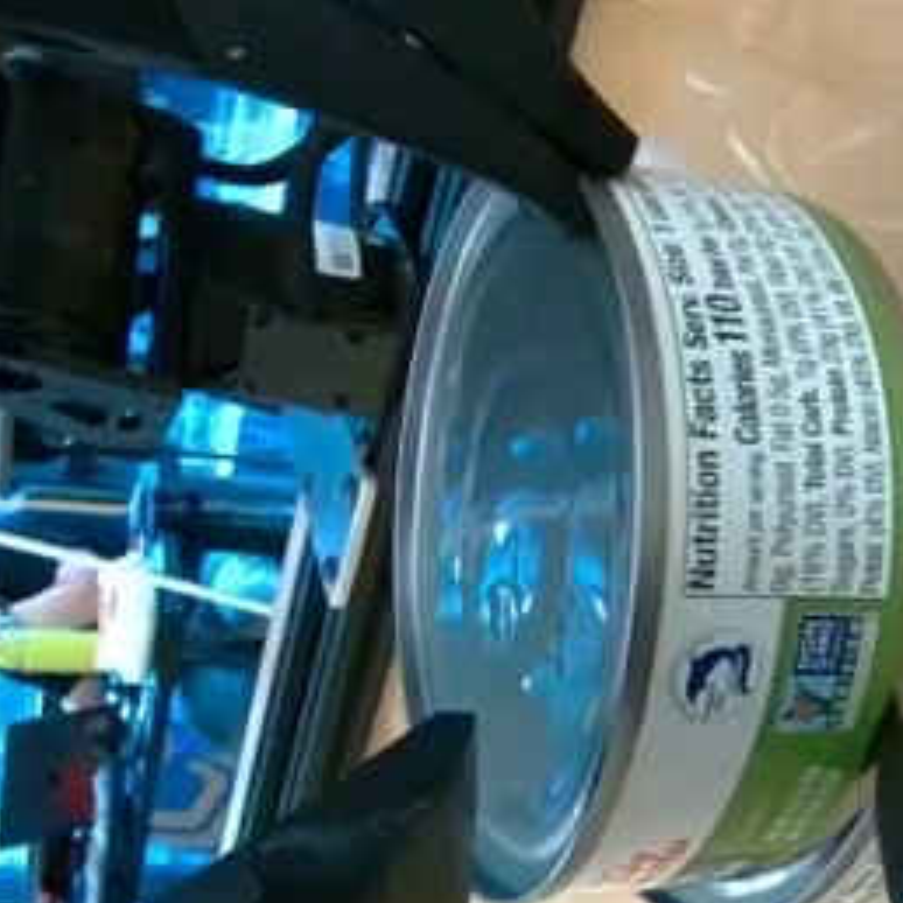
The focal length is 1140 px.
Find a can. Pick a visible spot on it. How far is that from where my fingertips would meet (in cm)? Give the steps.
Where the fingertips would meet: pixel (689, 753), depth ≈ 11.0 cm
Can: pixel (670, 509), depth ≈ 10.4 cm
Ahead = object depth - fingertip depth = 10.4 - 11.0 = -0.6 cm
Right of the fingertips ≈ -0.2 cm
Down from the fingertips ≈ -2.3 cm
Straight-line distance = sqrt(ahead^2 + right^2 + down^2) = sqrt((-0.6)^2 + (-0.2)^2 + (-2.3)^2) = 2.4 cm
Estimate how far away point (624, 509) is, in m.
0.107
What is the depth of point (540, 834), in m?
0.118
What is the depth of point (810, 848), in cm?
12.4
